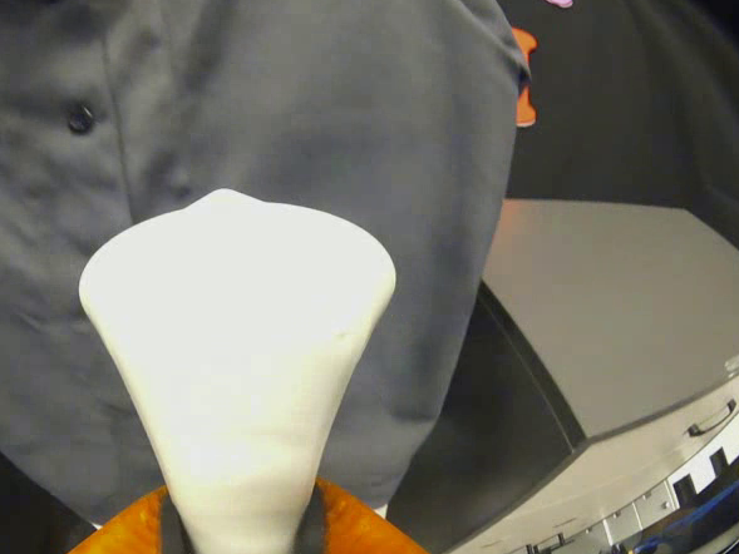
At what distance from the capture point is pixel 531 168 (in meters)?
1.081

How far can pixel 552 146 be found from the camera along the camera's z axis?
1.050m

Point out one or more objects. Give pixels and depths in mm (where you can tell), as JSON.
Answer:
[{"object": "white garment steamer", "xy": [237, 355]}, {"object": "grey button-up shirt", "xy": [181, 130], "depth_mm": 185}]

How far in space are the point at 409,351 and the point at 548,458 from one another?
138mm

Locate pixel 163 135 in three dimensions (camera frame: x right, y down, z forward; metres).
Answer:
(-0.099, -0.087, 0.182)

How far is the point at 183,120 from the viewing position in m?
0.183

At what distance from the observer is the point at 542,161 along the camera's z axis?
1.073m

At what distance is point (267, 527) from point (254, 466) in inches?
0.87

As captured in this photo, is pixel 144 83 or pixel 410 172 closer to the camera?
pixel 144 83

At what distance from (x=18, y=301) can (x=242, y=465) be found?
21.3 cm

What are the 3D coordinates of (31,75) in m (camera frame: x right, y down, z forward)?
(-0.161, -0.134, 0.137)

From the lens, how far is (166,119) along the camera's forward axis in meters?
0.178

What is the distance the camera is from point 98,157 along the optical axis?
0.561 ft

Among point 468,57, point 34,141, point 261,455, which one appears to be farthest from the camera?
point 468,57

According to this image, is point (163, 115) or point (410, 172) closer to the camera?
point (163, 115)

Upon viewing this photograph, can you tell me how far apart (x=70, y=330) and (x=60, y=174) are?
119 mm

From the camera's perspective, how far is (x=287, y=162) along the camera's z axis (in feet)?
0.699

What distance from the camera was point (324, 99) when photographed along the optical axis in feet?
0.666
